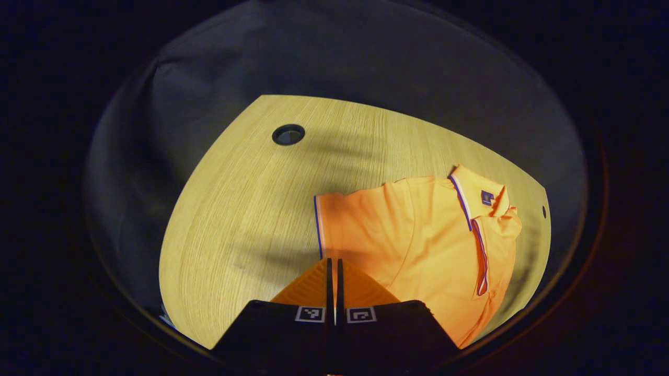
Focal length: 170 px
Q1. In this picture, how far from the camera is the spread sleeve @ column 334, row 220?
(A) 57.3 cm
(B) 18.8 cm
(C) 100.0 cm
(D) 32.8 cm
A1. B

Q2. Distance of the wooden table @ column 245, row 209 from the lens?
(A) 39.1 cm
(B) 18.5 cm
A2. B

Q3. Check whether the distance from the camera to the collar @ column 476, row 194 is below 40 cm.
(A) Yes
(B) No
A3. A

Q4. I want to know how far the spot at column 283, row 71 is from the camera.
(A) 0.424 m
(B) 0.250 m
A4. B

